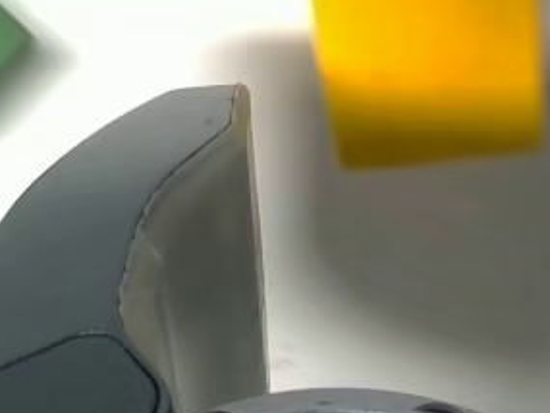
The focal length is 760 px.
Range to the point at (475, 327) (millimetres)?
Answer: ~221mm.
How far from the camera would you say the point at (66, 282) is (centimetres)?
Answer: ~8.1cm.
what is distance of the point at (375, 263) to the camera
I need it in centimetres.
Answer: ~21.2cm.
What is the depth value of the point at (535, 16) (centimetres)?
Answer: ~13.2cm.
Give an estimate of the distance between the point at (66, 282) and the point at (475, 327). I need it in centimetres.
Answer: ~16.4cm.
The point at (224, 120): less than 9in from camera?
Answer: Yes.
